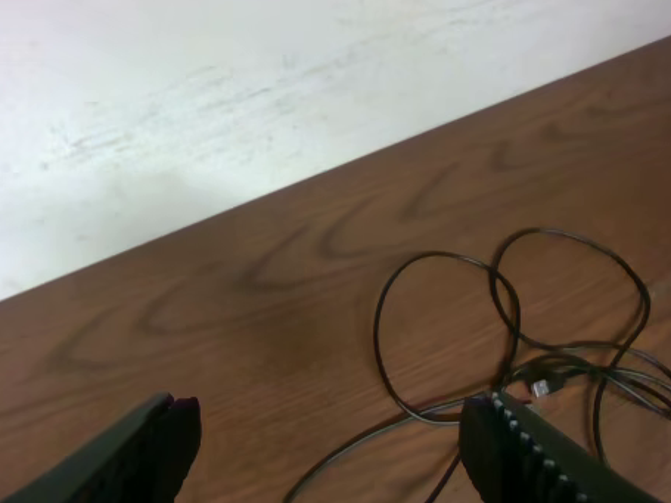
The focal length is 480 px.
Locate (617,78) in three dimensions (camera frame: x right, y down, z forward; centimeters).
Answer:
(39.1, -24.0, 66.3)

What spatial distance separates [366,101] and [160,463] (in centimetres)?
50.5

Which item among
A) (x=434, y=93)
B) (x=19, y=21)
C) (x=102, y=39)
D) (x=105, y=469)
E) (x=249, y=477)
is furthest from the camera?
(x=434, y=93)

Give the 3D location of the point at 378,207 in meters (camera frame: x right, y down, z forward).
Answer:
(0.049, -0.051, 0.557)

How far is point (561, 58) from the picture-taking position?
0.637 m

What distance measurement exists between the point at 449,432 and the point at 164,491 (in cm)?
37.1

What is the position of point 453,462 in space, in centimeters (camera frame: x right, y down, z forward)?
(9.8, 17.6, 39.9)

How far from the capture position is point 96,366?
46.4 cm

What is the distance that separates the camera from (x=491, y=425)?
0.086 meters

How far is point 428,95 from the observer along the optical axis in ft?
1.889

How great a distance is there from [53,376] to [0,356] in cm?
6.7

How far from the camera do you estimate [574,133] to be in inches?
23.96

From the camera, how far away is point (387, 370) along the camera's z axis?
44.7cm

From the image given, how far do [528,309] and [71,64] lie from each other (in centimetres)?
45.9

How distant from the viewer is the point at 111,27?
1.188ft

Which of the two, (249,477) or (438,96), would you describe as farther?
(438,96)

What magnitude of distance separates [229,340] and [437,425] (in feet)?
0.692

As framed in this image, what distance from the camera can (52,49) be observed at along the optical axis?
355mm

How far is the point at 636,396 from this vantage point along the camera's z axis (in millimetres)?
419

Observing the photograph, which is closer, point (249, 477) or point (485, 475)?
point (485, 475)

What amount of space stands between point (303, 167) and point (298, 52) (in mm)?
148

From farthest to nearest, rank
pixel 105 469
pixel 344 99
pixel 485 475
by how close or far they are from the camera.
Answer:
pixel 344 99
pixel 485 475
pixel 105 469

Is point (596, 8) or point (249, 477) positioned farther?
point (596, 8)
